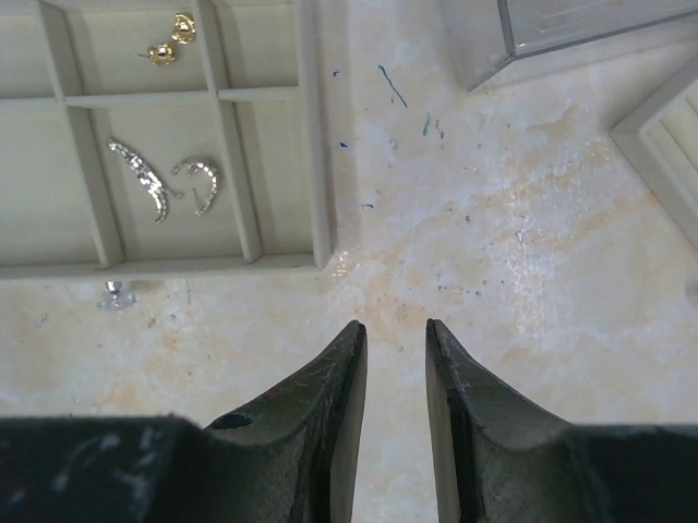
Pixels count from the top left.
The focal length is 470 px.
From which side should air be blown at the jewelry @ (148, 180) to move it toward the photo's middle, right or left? left
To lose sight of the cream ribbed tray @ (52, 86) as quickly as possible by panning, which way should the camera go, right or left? right
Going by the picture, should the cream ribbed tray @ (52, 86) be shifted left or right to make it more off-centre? left
